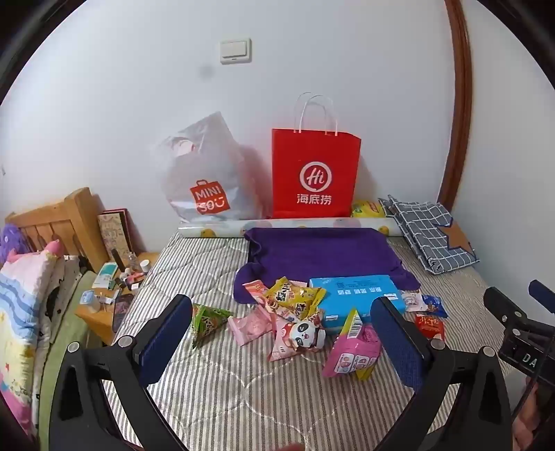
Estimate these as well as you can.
(1) The surface at (227, 309) is how far from the camera? Roughly is fine.
Solution: I'd estimate 357 mm.
(2) What's the distance between the surface at (132, 328) and the surface at (408, 255)? Roughly is fine.
Solution: Around 663 mm.
(3) Distance of the surface at (193, 391) from the lens? Roughly is fine.
Solution: About 218 mm from the camera.
(4) What's farther from the viewpoint: the surface at (432, 193) or the surface at (132, 328)?
Solution: The surface at (432, 193) is deeper.
(5) How far is the surface at (178, 141) from the surface at (227, 309)? Roughly is fine.
Solution: roughly 374 mm
(6) The surface at (408, 255) is how far from the camera? Roughly is fine.
Solution: Close to 513 mm.
(7) Compare the depth of the surface at (142, 221) and the surface at (178, 141). Which is farther?
Solution: The surface at (142, 221), it's more distant.
